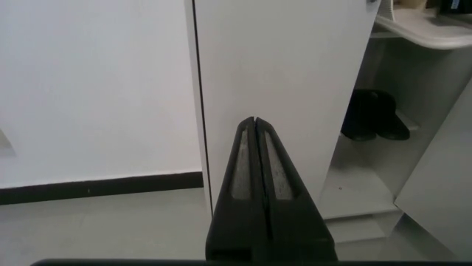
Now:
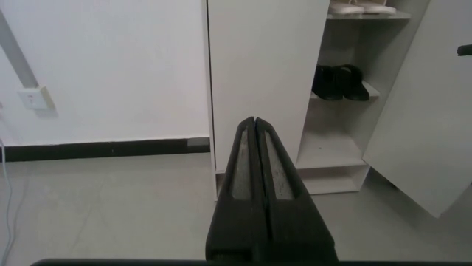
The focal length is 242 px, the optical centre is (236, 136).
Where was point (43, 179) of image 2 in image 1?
[1, 230]
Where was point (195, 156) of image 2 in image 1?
[188, 192]
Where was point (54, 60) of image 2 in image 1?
[4, 90]
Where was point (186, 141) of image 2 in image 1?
[177, 176]
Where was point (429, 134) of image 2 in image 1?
out of view
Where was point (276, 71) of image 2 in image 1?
[293, 114]
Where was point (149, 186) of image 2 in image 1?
[132, 237]
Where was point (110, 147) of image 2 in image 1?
[86, 187]
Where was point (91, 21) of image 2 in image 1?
[47, 41]
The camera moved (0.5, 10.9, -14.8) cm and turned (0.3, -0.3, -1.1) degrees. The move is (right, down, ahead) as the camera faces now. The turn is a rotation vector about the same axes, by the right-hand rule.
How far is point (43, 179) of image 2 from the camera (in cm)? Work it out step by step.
Same point in image 1: (1, 230)
Lens distortion: small
Corrected for the turn = (1, 230) rotated by (-0.3, 0.3, 1.1) degrees = (1, 226)
Parallax in y = 226 − 179 = 47 px
Pixels from centre = 226 − 136 = 90 px
Depth = (focal length × move down − pixels from centre × move ahead) / parallax = (242 × 10.9 − 90 × (-14.8)) / 47 = (2637.8 − (-1332)) / 47 = 3969.8 / 47 = 84.5 cm
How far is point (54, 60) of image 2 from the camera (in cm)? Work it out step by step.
Same point in image 1: (4, 90)
Lens distortion: small
Corrected for the turn = (4, 90) rotated by (-0.3, 0.3, 1.1) degrees = (8, 87)
Parallax in x = 8 − 54 = -46 px
Pixels from centre = 8 − 236 = -228 px
Depth = (focal length × move right − pixels from centre × move ahead) / parallax = (242 × 0.5 − (-228) × (-14.8)) / (-46) = (121 − 3374.4) / (-46) = -3253.4 / (-46) = 70.7 cm
